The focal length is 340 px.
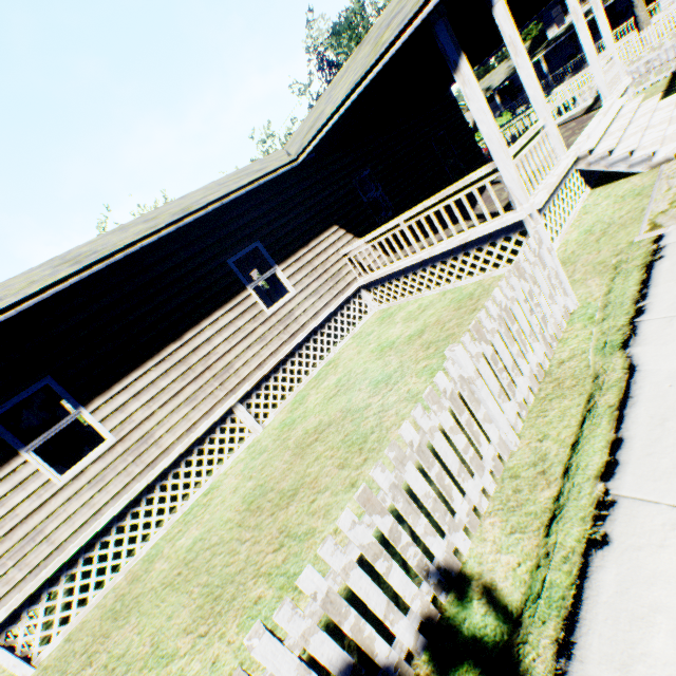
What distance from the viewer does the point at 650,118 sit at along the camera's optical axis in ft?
27.8

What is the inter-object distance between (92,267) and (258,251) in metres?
7.33

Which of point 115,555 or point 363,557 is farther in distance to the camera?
point 115,555

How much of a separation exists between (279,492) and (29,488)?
4135 mm

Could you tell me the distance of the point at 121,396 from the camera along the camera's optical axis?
6402 millimetres

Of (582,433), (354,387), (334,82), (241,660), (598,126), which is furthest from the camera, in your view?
(334,82)

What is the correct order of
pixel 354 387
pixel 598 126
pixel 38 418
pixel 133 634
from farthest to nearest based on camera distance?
1. pixel 38 418
2. pixel 598 126
3. pixel 354 387
4. pixel 133 634

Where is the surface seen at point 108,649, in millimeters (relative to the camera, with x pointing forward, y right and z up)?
(4664, -3170, -4292)

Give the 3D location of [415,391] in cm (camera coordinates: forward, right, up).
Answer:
(538, 124, -85)

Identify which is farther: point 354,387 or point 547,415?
point 354,387

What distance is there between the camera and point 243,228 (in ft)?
27.0

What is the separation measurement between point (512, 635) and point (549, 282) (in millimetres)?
3712

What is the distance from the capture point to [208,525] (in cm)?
579

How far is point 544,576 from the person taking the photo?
233 centimetres

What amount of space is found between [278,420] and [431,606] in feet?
18.6

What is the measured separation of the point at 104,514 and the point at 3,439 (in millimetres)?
2024

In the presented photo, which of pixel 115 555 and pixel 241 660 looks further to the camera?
pixel 115 555

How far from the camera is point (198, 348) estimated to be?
7281 mm

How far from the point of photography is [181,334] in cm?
712

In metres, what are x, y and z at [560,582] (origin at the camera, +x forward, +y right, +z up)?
(2.24, 1.47, -1.62)

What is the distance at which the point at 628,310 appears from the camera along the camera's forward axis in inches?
154

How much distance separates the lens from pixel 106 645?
4750 millimetres

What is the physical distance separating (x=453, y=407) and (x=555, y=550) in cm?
119
